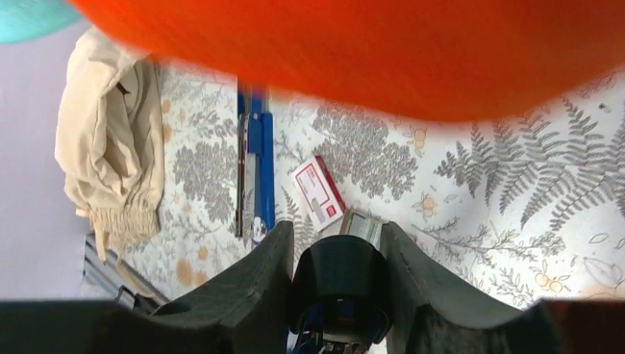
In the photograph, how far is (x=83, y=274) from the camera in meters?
0.812

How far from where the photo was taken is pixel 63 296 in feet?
2.634

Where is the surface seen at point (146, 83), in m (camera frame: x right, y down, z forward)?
(-0.239, -0.136, 0.617)

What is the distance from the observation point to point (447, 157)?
13.50 inches

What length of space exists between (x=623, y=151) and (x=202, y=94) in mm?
471

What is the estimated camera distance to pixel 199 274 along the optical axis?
1.877 ft

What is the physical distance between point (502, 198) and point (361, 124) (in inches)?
5.81

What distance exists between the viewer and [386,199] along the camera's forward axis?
1.256 feet

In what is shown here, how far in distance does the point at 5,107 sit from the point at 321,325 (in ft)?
2.358

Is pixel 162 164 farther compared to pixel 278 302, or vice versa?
pixel 162 164

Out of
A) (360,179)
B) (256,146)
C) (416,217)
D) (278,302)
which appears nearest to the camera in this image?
(278,302)

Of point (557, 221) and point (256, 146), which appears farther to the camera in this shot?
point (256, 146)

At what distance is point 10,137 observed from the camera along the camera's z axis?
0.664 metres

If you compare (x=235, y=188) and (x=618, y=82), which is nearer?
(x=618, y=82)

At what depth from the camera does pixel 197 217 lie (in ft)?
1.883

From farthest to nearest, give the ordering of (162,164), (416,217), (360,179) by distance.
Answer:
(162,164) > (360,179) > (416,217)

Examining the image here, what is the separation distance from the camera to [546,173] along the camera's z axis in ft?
0.963

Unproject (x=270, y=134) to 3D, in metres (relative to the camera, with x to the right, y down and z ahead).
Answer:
(-0.046, -0.048, 0.474)

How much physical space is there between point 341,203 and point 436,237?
10.0 centimetres

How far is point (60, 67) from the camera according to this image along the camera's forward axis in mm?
684

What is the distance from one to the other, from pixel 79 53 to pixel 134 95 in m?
0.098

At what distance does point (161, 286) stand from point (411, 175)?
44.7cm

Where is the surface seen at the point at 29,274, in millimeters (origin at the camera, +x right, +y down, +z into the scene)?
(-486, 168, 746)
